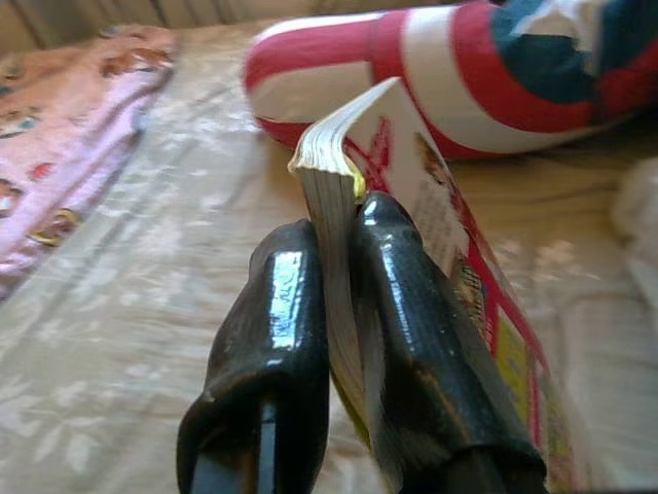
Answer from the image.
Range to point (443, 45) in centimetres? About 51 centimeters
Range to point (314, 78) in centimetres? About 58 centimeters
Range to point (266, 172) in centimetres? About 71 centimeters
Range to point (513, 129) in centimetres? About 53 centimeters
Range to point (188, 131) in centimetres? About 85 centimeters
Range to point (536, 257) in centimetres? About 49 centimeters
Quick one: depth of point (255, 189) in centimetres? About 68 centimeters
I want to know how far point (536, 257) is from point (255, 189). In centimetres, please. About 43 centimeters
